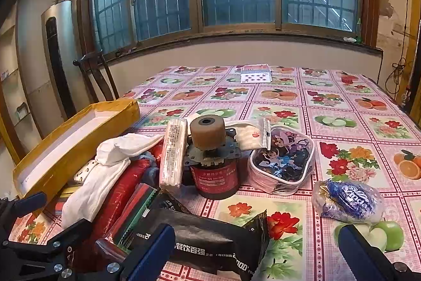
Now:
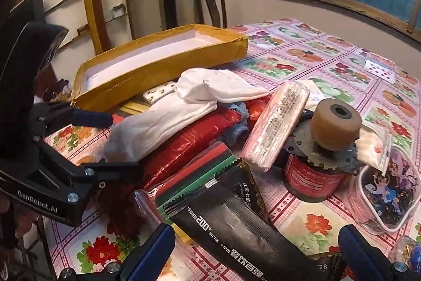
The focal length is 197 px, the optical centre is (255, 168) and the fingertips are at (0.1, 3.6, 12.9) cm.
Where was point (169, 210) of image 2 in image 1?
[125, 243]
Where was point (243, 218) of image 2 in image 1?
[173, 219]
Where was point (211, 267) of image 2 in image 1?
[176, 276]
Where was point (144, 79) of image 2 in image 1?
[69, 166]
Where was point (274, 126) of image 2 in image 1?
[171, 154]
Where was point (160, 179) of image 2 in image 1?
[110, 226]
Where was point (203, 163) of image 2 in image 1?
[135, 202]
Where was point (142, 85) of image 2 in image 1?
[69, 172]
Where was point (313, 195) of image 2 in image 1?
[223, 190]
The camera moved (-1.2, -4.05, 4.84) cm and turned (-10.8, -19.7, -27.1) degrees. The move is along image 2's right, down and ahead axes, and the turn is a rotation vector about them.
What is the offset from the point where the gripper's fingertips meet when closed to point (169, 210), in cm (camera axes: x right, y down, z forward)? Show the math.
In image 1: (125, 243)
Lens distortion: significant, but it mostly cancels in the depth
Without the rotation = (125, 243) rotated by (10.8, 19.7, 27.1) degrees = (199, 155)
Parallax in y = 155 − 210 = -55 px
Pixels from centre = 155 − 168 = -13 px
Depth = (focal length × move down − pixels from centre × move ahead) / parallax = (197 × (-4.05) − (-13) × 4.84) / (-55) = (-797.85 − (-62.92)) / (-55) = -734.93 / (-55) = 13.4 cm
Right of the camera ≈ -6.4 cm
Down from the camera ≈ 3.1 cm
Offset = (right, down, depth) − fingertips = (-6.4, 3.1, 13.4) − (0.1, 3.6, 12.9) = (-6.5, -0.5, 0.5) cm
If I closed now, would that point be between the fingertips? no
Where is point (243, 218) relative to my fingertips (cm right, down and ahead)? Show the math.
In image 1: (173, 219)
Lens distortion: significant, but it mostly cancels in the depth
Without the rotation = (173, 219) rotated by (10.8, 19.7, 27.1) degrees = (239, 156)
Parallax in y = 156 − 218 = -62 px
Pixels from centre = 156 − 168 = -12 px
Depth = (focal length × move down − pixels from centre × move ahead) / parallax = (197 × (-4.05) − (-12) × 4.84) / (-62) = (-797.85 − (-58.08)) / (-62) = -739.77 / (-62) = 11.9 cm
Right of the camera = (x − centre x) × depth / focal length = (243 − 255) × 11.9 / 197 = -0.7 cm
Down from the camera = (y − centre y) × depth / focal length = (218 − 168) × 11.9 / 197 = 3.0 cm
Offset = (right, down, depth) − fingertips = (-0.7, 3.0, 11.9) − (0.1, 3.6, 12.9) = (-0.8, -0.6, -1.0) cm
If I closed now, would that point be between the fingertips? yes
